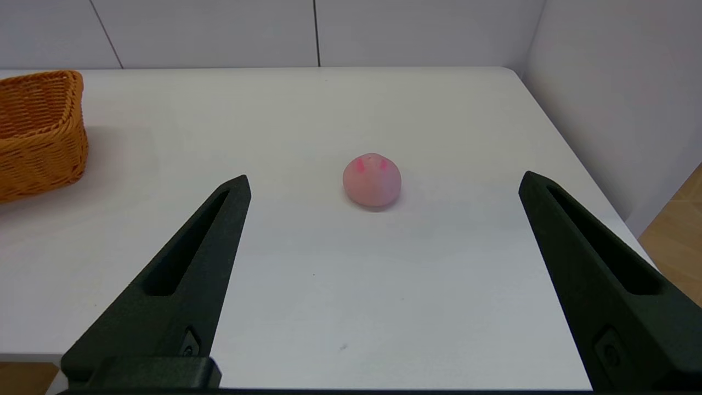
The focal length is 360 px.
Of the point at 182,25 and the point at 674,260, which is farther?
the point at 674,260

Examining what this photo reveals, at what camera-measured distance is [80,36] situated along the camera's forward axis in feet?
2.305

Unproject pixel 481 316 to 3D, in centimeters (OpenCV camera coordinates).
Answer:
(11.3, 10.3, 30.8)

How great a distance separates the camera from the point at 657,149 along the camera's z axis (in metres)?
0.380

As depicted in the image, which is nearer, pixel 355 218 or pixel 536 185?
pixel 536 185

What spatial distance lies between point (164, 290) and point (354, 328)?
24.4 cm

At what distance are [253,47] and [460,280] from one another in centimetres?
59.9

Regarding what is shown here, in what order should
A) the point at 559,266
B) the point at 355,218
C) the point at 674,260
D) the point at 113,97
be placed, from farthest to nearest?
the point at 674,260 → the point at 113,97 → the point at 355,218 → the point at 559,266

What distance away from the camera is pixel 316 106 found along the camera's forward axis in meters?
0.598

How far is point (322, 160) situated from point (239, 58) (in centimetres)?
37.5

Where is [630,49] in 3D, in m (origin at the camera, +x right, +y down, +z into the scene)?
(0.332, -0.176, 0.418)

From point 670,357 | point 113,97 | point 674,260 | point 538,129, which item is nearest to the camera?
point 670,357

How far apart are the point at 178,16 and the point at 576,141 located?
2.375 ft

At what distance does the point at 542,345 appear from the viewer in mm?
287

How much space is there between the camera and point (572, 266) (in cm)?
9.1

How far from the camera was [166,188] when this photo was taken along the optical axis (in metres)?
0.453

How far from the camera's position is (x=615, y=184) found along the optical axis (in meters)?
0.442

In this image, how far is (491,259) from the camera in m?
0.352

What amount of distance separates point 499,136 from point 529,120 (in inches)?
2.83

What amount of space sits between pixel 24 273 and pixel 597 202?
24.52 inches

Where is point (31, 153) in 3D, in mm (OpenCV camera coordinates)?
(-371, -51, 408)

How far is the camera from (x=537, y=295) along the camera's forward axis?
0.320 metres

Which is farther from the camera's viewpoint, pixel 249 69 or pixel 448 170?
pixel 249 69
